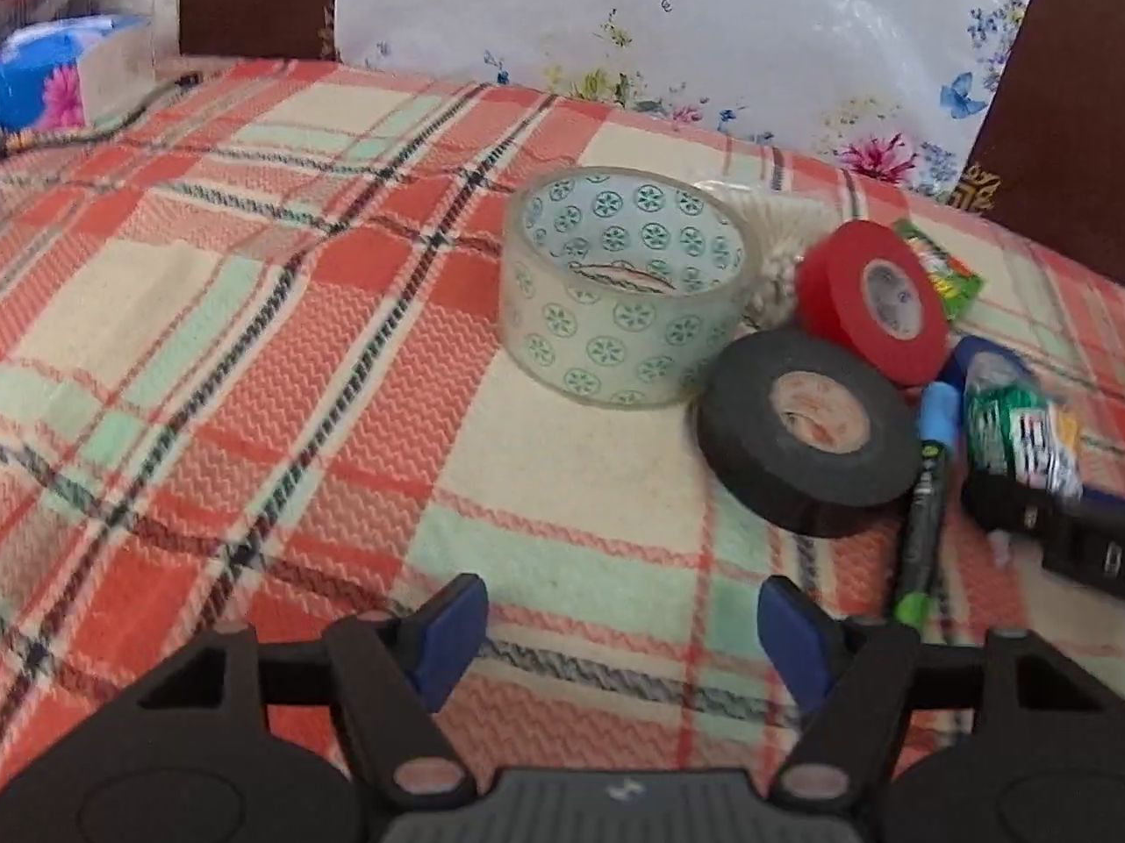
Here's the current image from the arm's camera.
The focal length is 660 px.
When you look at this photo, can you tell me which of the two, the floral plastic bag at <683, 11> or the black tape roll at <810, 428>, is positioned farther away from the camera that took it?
Looks like the floral plastic bag.

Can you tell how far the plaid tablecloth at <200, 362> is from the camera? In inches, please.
That's 7 inches.

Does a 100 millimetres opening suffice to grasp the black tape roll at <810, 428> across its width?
Yes

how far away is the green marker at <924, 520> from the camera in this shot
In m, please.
Its depth is about 0.19 metres.

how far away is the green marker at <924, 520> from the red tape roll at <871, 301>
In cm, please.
About 9 centimetres.

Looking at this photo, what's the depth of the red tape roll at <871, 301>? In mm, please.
Around 235 millimetres.

